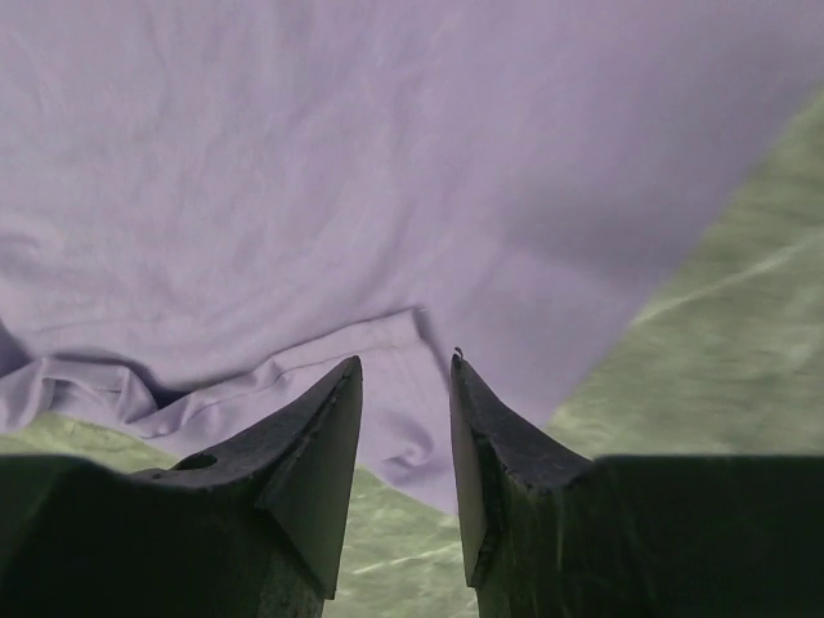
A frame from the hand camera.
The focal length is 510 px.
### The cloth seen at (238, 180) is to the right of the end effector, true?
No

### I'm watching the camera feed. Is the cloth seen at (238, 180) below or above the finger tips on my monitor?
Above

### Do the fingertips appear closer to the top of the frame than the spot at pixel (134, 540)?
Yes

